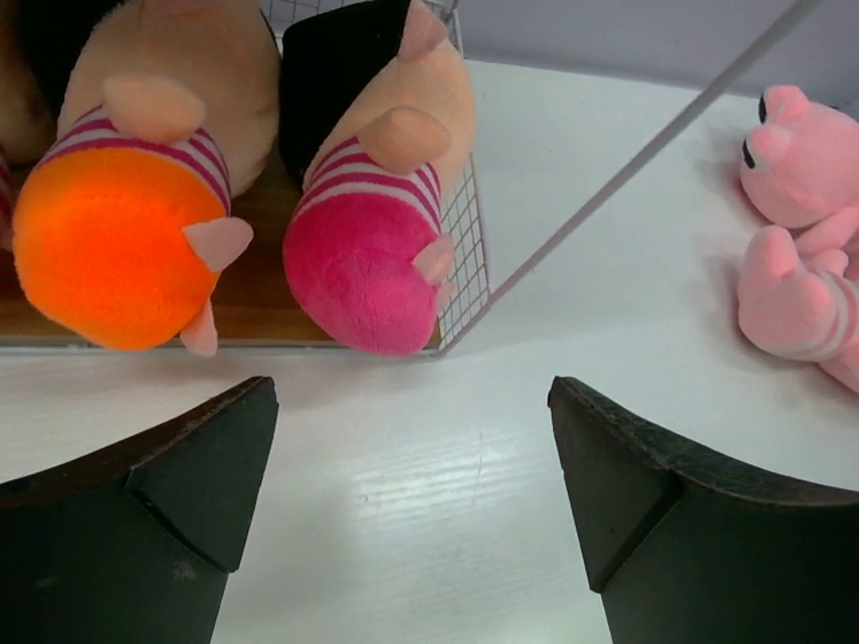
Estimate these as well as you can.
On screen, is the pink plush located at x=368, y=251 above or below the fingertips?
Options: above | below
above

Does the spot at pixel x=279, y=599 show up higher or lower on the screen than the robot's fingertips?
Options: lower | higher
lower

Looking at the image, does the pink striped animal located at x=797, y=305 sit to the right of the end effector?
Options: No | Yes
Yes

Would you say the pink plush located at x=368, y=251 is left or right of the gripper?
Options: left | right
left

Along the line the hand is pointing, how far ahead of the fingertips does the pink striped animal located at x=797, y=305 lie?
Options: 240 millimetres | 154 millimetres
154 millimetres

